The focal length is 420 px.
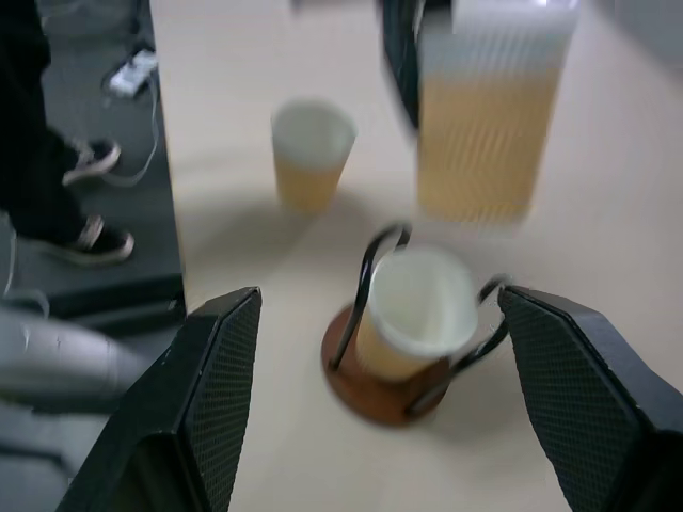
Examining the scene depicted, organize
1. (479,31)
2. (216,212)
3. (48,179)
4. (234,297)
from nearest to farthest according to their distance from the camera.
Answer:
1. (234,297)
2. (479,31)
3. (216,212)
4. (48,179)

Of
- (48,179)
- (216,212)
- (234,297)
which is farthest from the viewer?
(48,179)

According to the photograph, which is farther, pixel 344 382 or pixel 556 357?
pixel 344 382

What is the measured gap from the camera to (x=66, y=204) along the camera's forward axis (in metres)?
1.026

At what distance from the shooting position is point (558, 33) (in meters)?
0.157

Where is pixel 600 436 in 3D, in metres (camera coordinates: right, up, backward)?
(0.042, -0.029, -0.066)

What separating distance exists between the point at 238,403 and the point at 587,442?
0.203 ft

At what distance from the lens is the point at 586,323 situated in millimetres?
75

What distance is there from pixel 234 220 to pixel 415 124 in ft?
0.758

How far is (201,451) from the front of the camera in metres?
0.062

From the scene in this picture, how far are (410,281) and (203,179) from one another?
233 millimetres

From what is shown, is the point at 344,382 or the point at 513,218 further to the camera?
the point at 344,382

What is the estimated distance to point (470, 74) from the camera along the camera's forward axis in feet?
0.559

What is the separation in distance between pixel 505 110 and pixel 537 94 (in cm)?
1.3

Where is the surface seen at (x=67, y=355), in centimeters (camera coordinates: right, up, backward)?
(-28.9, -10.8, -44.8)

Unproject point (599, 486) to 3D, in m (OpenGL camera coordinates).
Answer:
(0.042, -0.037, -0.066)

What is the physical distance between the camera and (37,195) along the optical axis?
94.6 centimetres

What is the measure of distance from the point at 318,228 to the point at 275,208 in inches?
1.77

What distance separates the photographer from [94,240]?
1.094 meters

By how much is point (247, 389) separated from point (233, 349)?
0.014 m

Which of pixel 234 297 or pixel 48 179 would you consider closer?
pixel 234 297

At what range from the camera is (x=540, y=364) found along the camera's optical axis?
85 mm

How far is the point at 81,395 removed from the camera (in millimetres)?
466
